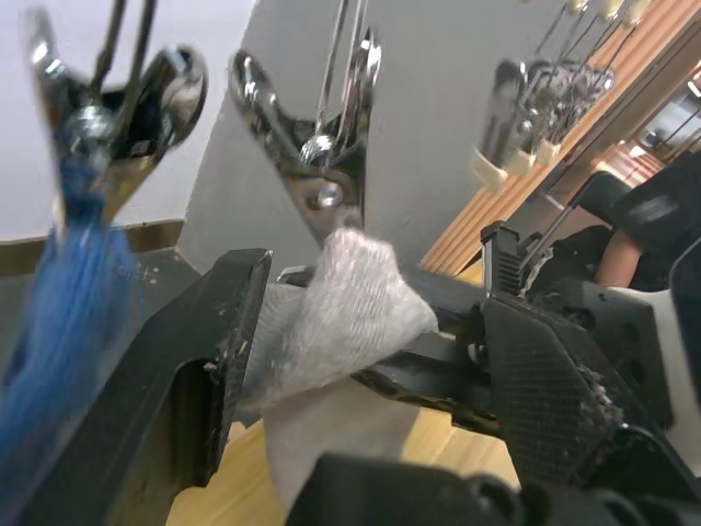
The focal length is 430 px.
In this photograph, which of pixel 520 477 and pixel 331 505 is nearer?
pixel 331 505

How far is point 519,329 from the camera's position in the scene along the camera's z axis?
0.089 m

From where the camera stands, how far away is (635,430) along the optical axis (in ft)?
0.199

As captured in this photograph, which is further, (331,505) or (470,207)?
(470,207)

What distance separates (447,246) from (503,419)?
489 mm

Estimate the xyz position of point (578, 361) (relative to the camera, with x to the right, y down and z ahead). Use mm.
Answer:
(38, 16, 70)

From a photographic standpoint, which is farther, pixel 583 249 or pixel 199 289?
pixel 583 249

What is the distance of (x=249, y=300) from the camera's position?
7.6cm

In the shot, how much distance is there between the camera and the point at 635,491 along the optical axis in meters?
0.063

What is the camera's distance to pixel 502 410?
88 mm

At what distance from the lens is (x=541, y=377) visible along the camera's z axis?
78mm

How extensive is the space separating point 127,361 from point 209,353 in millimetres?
12

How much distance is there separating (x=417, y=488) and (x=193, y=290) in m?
0.049

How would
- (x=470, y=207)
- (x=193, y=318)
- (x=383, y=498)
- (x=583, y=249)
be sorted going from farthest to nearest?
(x=583, y=249)
(x=470, y=207)
(x=193, y=318)
(x=383, y=498)

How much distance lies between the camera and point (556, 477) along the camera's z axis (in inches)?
2.71

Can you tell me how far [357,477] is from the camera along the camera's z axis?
0.168ft

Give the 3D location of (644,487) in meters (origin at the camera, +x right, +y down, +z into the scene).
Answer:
(0.043, 0.033, 0.062)

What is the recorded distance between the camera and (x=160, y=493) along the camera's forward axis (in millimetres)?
62

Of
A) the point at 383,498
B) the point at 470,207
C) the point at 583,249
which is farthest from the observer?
the point at 583,249

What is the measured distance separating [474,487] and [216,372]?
38mm

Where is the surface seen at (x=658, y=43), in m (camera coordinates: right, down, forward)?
(0.330, -0.236, 0.452)

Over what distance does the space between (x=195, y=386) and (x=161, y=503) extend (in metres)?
0.018
